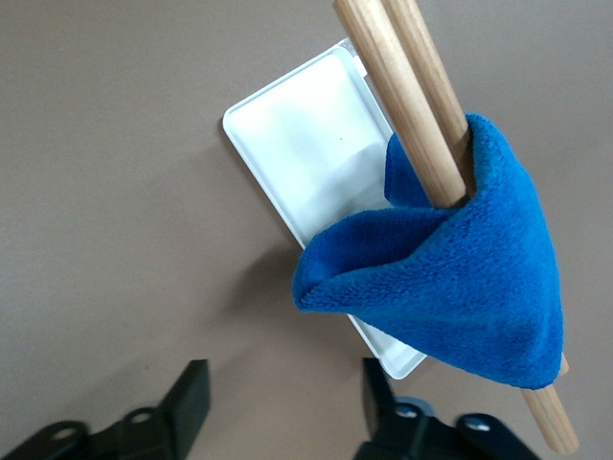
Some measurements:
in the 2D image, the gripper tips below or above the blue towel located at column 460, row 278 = below
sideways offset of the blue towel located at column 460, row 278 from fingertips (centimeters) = right: 6.8
